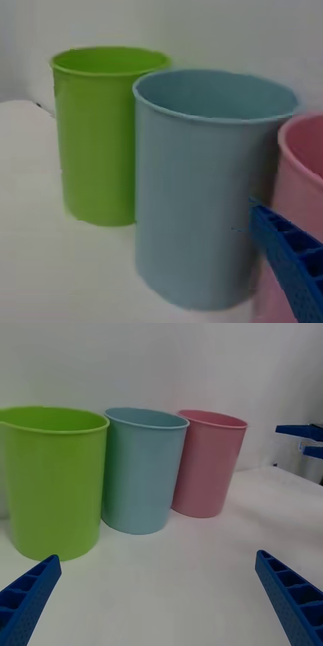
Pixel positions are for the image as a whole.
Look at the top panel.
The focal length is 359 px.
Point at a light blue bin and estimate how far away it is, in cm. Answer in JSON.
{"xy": [212, 183], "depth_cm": 31.6}
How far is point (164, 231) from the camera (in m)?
0.36
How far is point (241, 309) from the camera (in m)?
0.38
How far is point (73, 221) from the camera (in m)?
0.51
